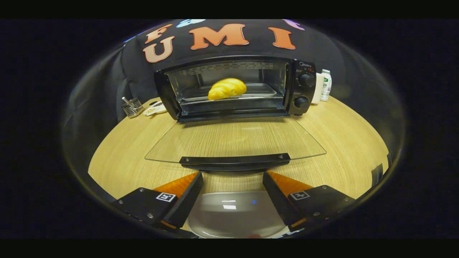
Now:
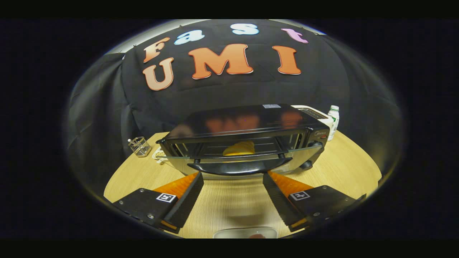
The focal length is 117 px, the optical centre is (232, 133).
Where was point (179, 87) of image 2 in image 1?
[177, 57]
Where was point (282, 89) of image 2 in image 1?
[276, 60]
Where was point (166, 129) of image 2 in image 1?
[161, 99]
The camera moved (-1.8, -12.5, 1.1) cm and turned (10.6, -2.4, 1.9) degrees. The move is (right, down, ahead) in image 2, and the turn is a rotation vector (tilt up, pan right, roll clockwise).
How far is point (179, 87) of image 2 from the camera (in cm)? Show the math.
In image 1: (177, 57)
Lens distortion: too large to triangulate
Depth by eye ≈ 72.2 cm
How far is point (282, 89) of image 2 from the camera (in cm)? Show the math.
In image 1: (276, 60)
Lens distortion: too large to triangulate
Depth by eye ≈ 66.6 cm
